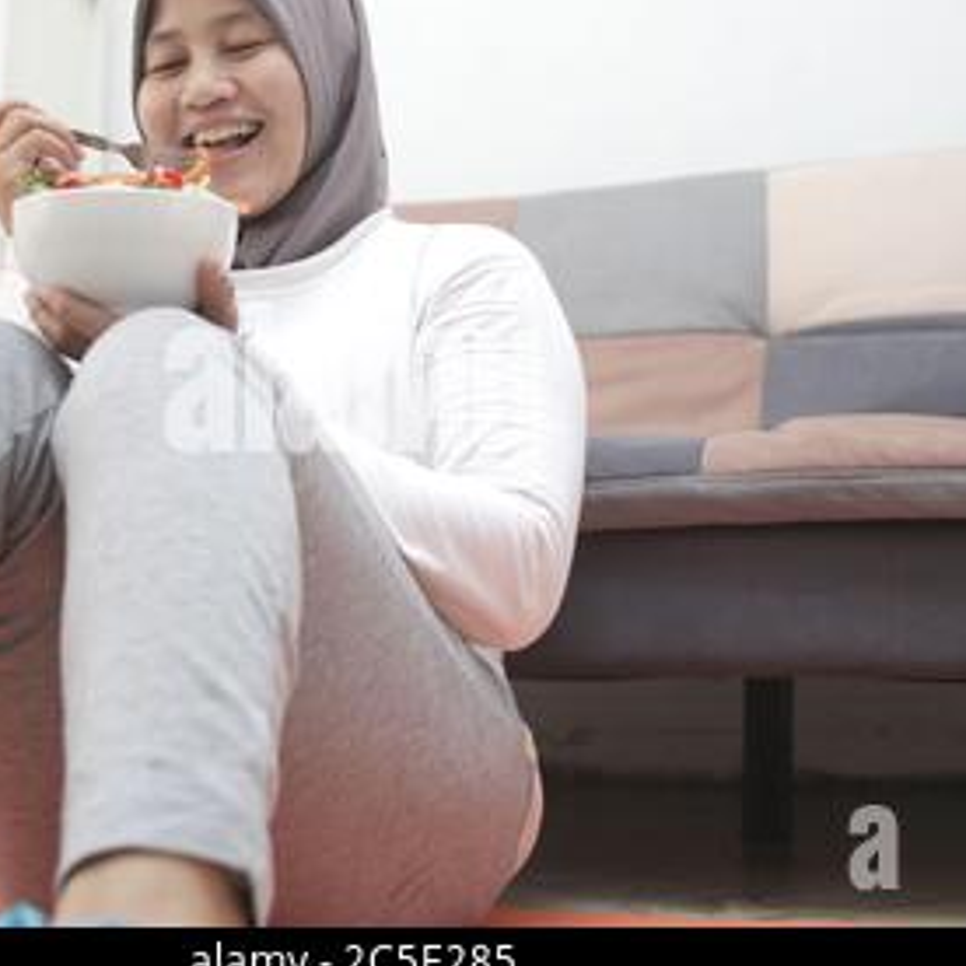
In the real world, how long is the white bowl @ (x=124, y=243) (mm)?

Probably 142 millimetres.

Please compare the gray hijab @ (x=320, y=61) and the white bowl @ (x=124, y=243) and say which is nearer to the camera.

The white bowl is closer to the camera.

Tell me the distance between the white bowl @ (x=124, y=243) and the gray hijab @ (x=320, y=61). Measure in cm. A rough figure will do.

They're about 48 centimetres apart.

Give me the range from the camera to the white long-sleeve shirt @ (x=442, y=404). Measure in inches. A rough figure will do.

It's roughly 61 inches from the lens.

